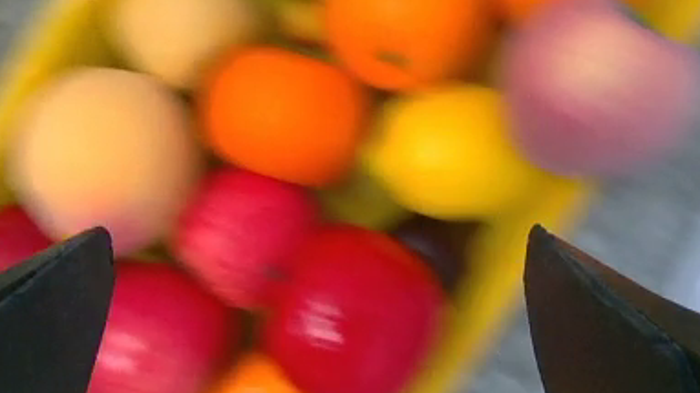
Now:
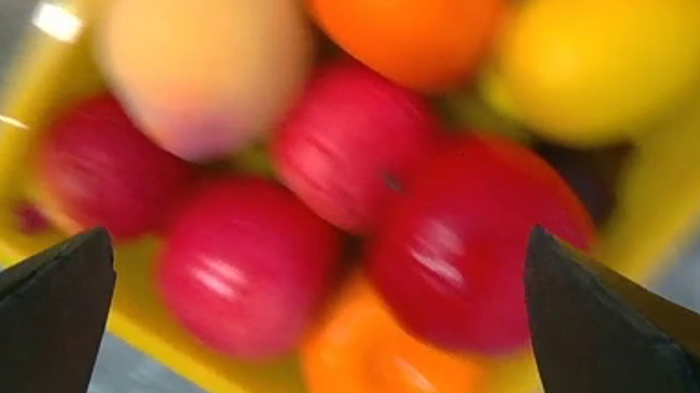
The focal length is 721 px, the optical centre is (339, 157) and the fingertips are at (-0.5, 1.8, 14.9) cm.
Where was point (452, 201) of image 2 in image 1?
[333, 276]
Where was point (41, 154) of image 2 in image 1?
out of view
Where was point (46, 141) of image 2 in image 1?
out of view
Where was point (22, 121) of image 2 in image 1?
out of view
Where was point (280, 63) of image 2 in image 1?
[177, 172]
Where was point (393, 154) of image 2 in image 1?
[281, 238]
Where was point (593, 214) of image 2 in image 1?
[444, 282]
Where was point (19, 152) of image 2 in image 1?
out of view
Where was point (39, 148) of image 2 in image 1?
out of view
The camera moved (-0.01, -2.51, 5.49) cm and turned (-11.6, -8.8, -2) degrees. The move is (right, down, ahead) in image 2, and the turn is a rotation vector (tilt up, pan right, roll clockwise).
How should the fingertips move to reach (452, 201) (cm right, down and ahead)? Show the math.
Match in image 1: (333, 276)
Lens distortion: small
With the camera's turn undone = (333, 276) rotated by (11.6, 8.8, 2) degrees = (443, 131)
Parallax in y = 131 - 201 = -70 px
Pixels from centre = 131 - 157 = -26 px
Depth = (focal length × move down - pixels from centre × move ahead) / parallax = (721 × (-2.51) - (-26) × 5.49) / (-70) = (-1809.71 - (-142.74)) / (-70) = -1666.97 / (-70) = 23.8 cm
Right of the camera = (x - centre x) × depth / focal length = (452 - 339) × 23.8 / 721 = 3.7 cm
Down from the camera = (y - centre y) × depth / focal length = (201 - 157) × 23.8 / 721 = 1.5 cm
From the fingertips = (right, down, depth) - fingertips = (3.7, 1.5, 23.8) - (-0.5, 1.8, 14.9) = (4.2, -0.3, 8.9) cm
Is that point where the fingertips would close? no
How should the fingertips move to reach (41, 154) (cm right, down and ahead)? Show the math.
Match in image 1: out of view, so can't triangulate
Depth by eye ≈ 28.8 cm
Right of the camera = (x - centre x) × depth / focal length = (41 - 339) × 28.8 / 721 = -11.9 cm
Down from the camera = (y - centre y) × depth / focal length = (154 - 157) × 28.8 / 721 = -0.1 cm
From the fingertips = (right, down, depth) - fingertips = (-11.9, -0.1, 28.8) - (-0.5, 1.8, 14.9) = (-11.4, -1.9, 13.9) cm
Is that point where the fingertips would close? no
